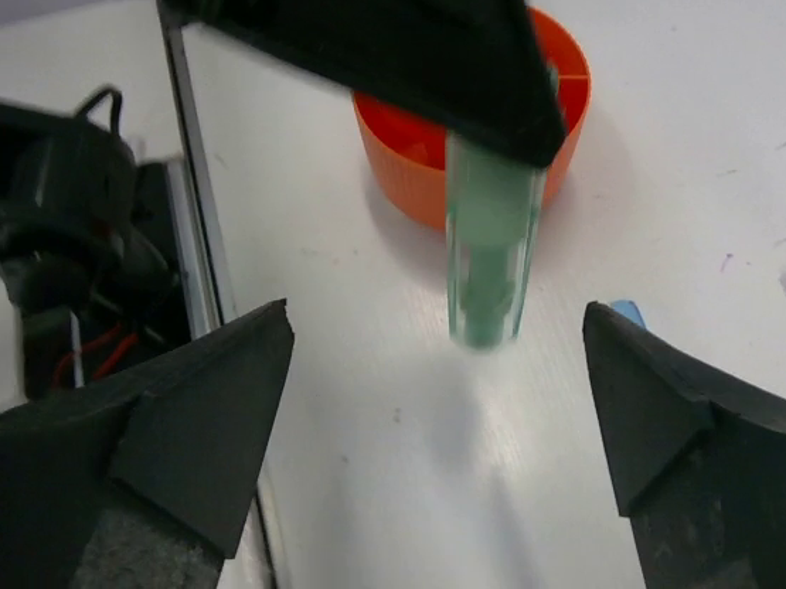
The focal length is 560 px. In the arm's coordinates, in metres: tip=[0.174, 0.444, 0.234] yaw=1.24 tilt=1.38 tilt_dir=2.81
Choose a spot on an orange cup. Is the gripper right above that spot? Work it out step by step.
Orange cup: at (405, 167)
Spot straight below the gripper: (457, 449)
Gap right in the picture ~ -0.028 m
Gap up in the picture ~ 0.140 m
Picture right, in the arm's axes = (cos(yaw), sin(yaw)) = (cos(1.24), sin(1.24)) = (0.325, 0.946)
Picture up, in the arm's axes = (-sin(yaw), cos(yaw)) = (-0.946, 0.325)
Move = gap right * picture right + gap up * picture up = -0.028 * (0.325, 0.946) + 0.140 * (-0.946, 0.325) = (-0.142, 0.019) m
New position = tip + move = (0.174, 0.444) + (-0.142, 0.019) = (0.032, 0.463) m
Distance to move = sqrt((-0.142)**2 + 0.019**2) = 0.143 m
Lined up (within 0.02 m)? 0.143 >= 0.02, so no
